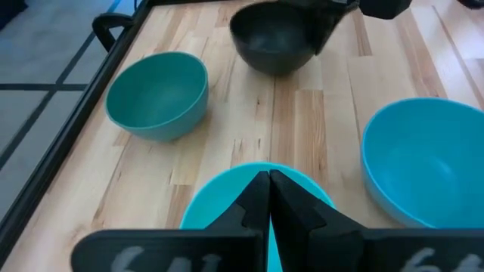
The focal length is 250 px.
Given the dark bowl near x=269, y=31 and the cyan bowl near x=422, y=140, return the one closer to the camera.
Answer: the cyan bowl
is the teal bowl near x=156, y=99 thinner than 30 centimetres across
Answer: yep
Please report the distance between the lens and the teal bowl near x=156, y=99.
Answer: approximately 40.6 centimetres
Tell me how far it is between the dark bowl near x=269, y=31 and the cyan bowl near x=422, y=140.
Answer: approximately 28.2 centimetres
